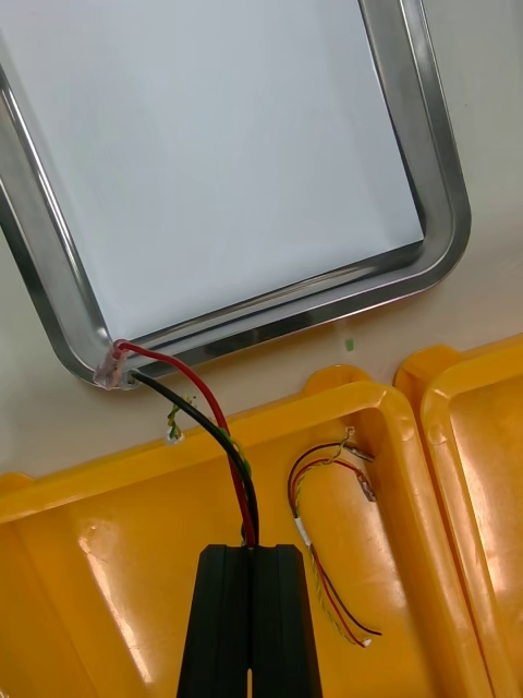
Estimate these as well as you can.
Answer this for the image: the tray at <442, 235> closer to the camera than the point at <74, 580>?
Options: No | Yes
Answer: Yes
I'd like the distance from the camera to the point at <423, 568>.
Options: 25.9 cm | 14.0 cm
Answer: 25.9 cm
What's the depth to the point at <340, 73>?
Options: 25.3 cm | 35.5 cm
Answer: 25.3 cm
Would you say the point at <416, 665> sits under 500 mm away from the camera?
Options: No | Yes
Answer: Yes
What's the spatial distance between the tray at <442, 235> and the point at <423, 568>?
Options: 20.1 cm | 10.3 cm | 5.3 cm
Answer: 20.1 cm
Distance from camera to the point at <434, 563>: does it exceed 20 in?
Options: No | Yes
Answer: No
